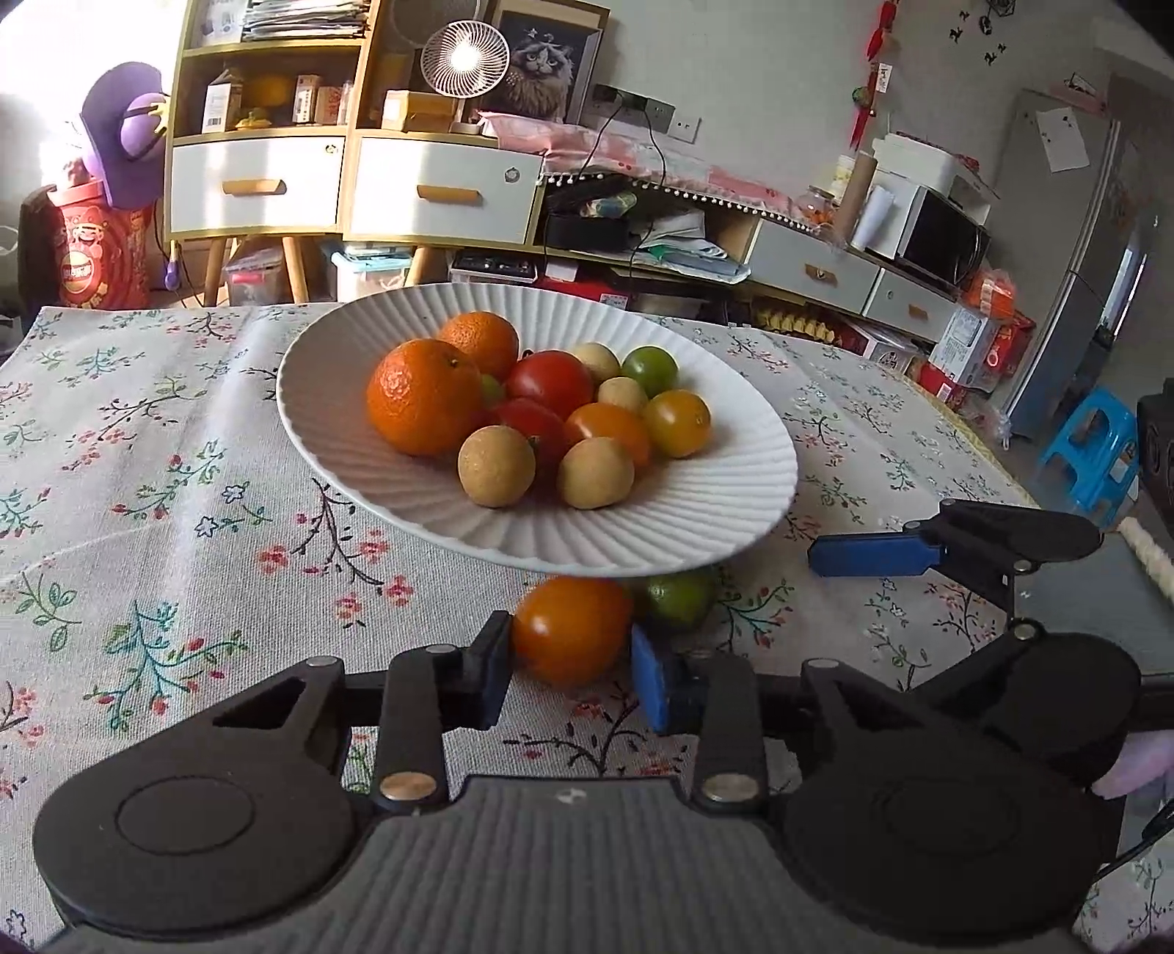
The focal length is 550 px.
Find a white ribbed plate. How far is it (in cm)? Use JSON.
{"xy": [687, 514], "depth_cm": 18.6}
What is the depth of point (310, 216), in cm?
86.5
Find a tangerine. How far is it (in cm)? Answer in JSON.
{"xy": [425, 405], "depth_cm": 16.8}
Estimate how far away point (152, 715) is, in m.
0.11
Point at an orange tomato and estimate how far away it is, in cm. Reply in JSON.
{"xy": [613, 422], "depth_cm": 20.9}
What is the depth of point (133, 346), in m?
0.24
